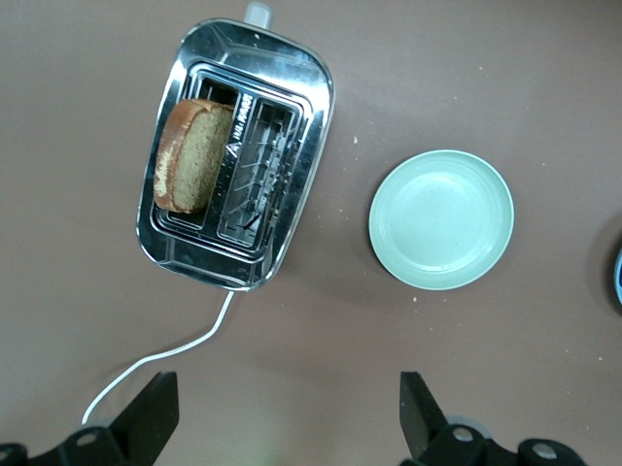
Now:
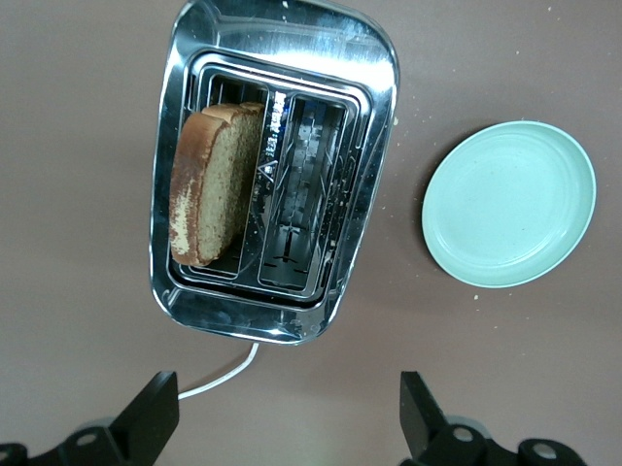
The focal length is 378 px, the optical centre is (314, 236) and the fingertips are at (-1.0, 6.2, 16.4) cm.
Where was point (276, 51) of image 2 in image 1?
[247, 66]
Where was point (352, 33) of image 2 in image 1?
[300, 60]
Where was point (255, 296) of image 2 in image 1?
[213, 245]
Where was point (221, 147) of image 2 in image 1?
[200, 125]
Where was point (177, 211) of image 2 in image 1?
[161, 162]
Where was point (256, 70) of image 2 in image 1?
[232, 77]
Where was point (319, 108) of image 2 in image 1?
[283, 118]
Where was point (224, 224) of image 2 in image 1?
[199, 188]
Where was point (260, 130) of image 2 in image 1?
[232, 121]
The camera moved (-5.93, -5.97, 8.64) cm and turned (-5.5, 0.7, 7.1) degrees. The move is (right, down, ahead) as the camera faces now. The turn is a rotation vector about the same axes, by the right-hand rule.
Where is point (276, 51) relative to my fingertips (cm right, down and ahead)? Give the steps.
Match in image 1: (247, 66)
Lens distortion: small
Without the rotation = (247, 66) rotated by (5.5, -0.7, -7.1) degrees = (215, 30)
Parallax in x = 215 − 276 = -61 px
Pixels from centre = 215 − 314 = -99 px
Depth = (focal length × move right − pixels from centre × move ahead) / parallax = (378 × (-5.93) − (-99) × 8.64) / (-61) = (-2241.54 − (-855.36)) / (-61) = -1386.18 / (-61) = 22.7 cm
Right of the camera = (x − centre x) × depth / focal length = (276 − 314) × 22.7 / 378 = -2.3 cm
Down from the camera = (y − centre y) × depth / focal length = (51 − 236) × 22.7 / 378 = -11.1 cm
From the fingertips = (right, down, depth) − fingertips = (-2.3, -11.1, 22.7) − (-1.0, 6.2, 16.4) = (-1.3, -17.3, 6.3) cm
Between the fingers? no
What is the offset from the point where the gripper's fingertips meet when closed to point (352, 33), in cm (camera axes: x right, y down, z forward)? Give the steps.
Match in image 1: (300, 60)
Lens distortion: small
Without the rotation = (300, 60) rotated by (5.5, -0.7, -7.1) degrees = (269, 17)
Parallax in x = 269 − 352 = -83 px
Pixels from centre = 269 − 314 = -45 px
Depth = (focal length × move right − pixels from centre × move ahead) / parallax = (378 × (-5.93) − (-45) × 8.64) / (-83) = (-2241.54 − (-388.8)) / (-83) = -1852.74 / (-83) = 22.3 cm
Right of the camera = (x − centre x) × depth / focal length = (352 − 314) × 22.3 / 378 = 2.2 cm
Down from the camera = (y − centre y) × depth / focal length = (33 − 236) × 22.3 / 378 = -12.0 cm
From the fingertips = (right, down, depth) − fingertips = (2.2, -12.0, 22.3) − (-1.0, 6.2, 16.4) = (3.2, -18.2, 5.9) cm
Between the fingers? no
